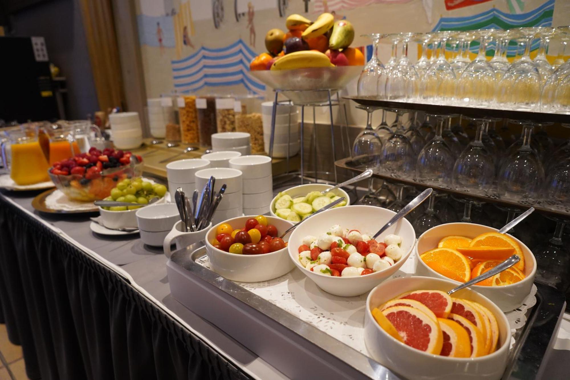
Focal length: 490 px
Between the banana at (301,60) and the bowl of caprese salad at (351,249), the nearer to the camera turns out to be the bowl of caprese salad.
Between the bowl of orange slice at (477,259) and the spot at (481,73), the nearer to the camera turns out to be the bowl of orange slice at (477,259).
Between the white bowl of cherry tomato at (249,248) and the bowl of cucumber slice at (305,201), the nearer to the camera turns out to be the white bowl of cherry tomato.
